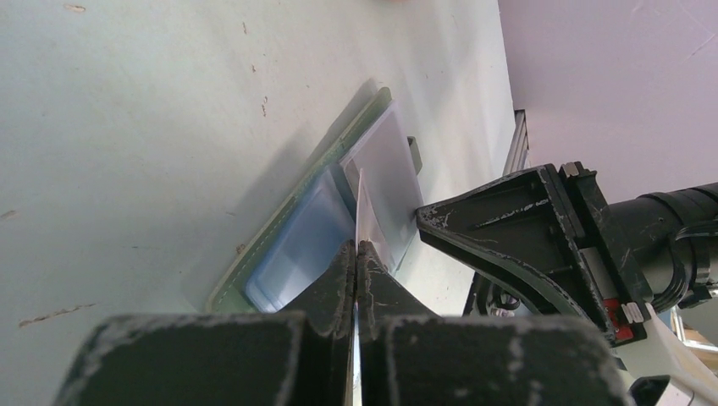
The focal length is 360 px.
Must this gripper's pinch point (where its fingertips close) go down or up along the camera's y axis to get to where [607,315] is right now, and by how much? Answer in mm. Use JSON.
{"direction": "down", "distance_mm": 37}

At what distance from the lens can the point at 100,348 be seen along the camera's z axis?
3.2 centimetres

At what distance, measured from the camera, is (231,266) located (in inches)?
5.33

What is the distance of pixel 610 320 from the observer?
0.177 metres

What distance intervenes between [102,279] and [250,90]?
83mm

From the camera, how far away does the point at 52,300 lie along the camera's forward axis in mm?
91

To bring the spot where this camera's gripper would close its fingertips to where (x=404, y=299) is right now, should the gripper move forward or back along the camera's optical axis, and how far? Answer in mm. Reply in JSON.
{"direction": "back", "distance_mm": 64}

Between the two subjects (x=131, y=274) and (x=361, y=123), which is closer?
(x=131, y=274)

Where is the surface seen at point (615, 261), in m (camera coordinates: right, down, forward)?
(0.129, 0.029, 0.183)

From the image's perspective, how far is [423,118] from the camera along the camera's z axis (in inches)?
11.20

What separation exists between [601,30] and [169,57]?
2.028 feet

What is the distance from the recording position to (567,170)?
0.205 metres

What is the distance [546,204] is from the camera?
0.209 m

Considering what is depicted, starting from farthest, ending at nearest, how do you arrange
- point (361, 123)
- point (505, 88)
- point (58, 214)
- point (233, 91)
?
point (505, 88) > point (361, 123) > point (233, 91) > point (58, 214)

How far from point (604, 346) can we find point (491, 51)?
1.662 feet

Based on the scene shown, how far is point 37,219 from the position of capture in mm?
88

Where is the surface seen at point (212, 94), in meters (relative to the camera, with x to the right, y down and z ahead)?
(-0.053, -0.039, 0.128)

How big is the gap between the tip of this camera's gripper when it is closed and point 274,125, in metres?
0.062

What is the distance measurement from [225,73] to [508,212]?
17.2 centimetres

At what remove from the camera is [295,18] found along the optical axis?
0.164 metres

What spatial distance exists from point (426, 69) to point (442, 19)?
68mm

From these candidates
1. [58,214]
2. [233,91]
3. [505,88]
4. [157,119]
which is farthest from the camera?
[505,88]

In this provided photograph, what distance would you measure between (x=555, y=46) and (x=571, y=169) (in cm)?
46.4

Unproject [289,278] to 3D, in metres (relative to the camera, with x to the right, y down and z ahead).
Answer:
(-0.030, 0.031, 0.151)

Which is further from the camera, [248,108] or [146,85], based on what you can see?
[248,108]

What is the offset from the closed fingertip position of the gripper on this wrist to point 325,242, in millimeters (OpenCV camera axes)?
(-15, 0, 21)

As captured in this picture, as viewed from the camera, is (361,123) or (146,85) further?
(361,123)
